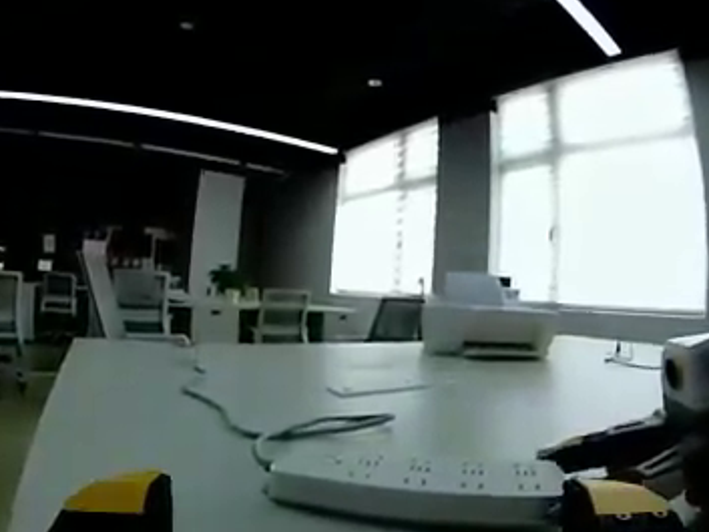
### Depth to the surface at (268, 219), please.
Approx. 6.61 m

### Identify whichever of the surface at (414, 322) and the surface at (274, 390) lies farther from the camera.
The surface at (414, 322)

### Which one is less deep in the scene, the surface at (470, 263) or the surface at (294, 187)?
The surface at (470, 263)

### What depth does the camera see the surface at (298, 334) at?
Approx. 3.57 m

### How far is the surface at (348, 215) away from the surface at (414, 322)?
Approx. 2.22 m

